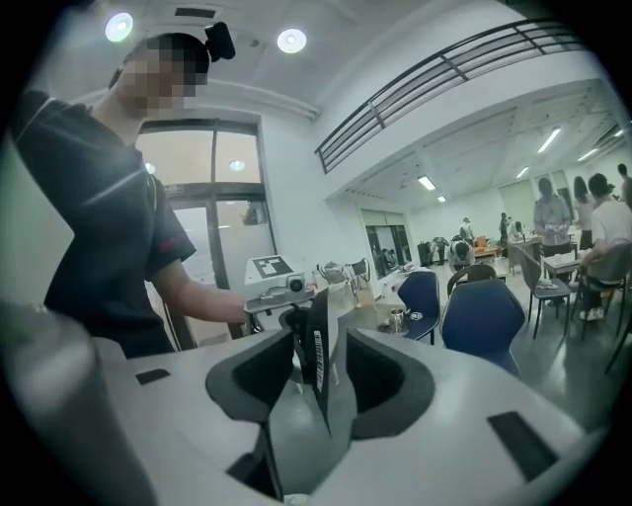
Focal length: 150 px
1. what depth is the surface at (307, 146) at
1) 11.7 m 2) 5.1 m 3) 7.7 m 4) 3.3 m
4
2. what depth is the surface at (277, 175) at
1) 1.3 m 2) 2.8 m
2
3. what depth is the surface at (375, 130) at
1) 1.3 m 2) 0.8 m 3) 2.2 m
3
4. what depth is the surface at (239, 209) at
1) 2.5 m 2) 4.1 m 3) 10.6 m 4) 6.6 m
1
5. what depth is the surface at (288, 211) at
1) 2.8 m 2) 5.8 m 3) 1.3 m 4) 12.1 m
1
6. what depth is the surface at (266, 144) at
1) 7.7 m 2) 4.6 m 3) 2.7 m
3
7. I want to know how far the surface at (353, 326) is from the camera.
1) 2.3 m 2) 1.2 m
1
